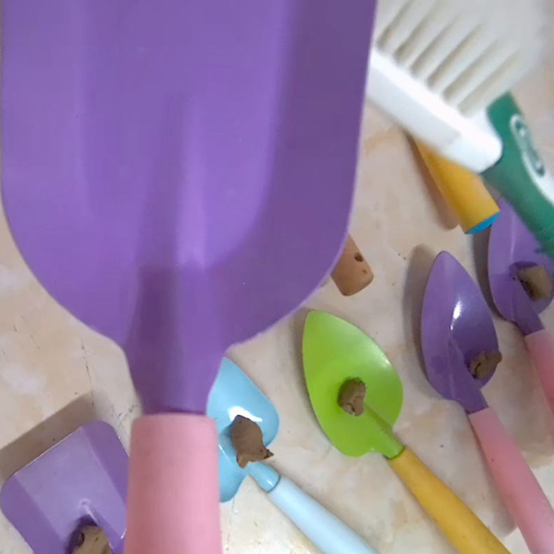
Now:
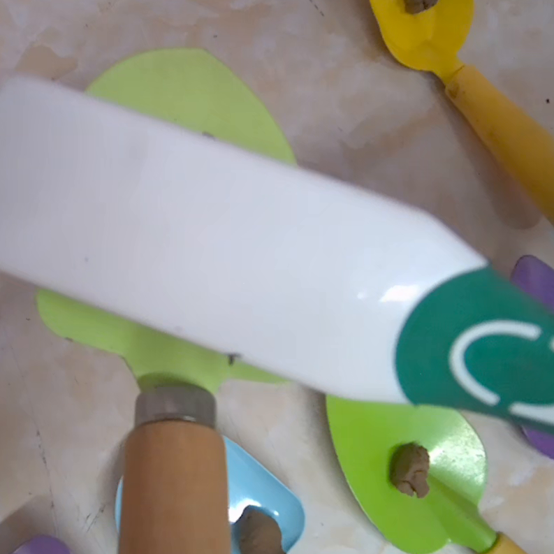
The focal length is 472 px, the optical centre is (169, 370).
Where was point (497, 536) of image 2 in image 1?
[402, 447]
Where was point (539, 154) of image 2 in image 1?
[460, 177]
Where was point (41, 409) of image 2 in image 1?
[86, 328]
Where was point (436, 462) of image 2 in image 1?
[370, 392]
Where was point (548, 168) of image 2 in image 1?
[465, 189]
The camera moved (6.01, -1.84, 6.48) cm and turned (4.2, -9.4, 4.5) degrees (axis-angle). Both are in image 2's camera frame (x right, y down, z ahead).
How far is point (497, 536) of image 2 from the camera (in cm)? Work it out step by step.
Same point in image 1: (402, 447)
Lens distortion: small, but non-square pixels can throw off triangulation
Depth ≈ 23.0 cm
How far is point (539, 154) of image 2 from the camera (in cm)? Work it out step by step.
Same point in image 1: (460, 177)
Lens distortion: small, but non-square pixels can throw off triangulation
Depth ≈ 25.3 cm
